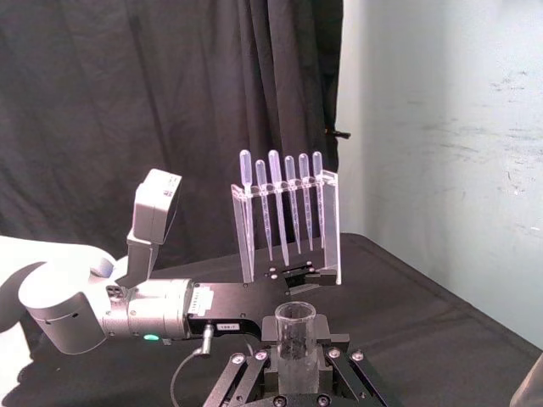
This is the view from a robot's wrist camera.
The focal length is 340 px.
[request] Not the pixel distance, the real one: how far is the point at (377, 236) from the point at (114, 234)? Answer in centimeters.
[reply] around 93.0 cm
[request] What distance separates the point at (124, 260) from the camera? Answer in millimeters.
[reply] around 300 mm
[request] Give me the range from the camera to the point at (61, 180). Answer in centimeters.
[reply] around 107.3 cm
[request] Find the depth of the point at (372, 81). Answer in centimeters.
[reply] around 106.5 cm
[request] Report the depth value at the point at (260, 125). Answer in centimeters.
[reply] around 94.7 cm
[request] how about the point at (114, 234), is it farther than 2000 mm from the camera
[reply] no
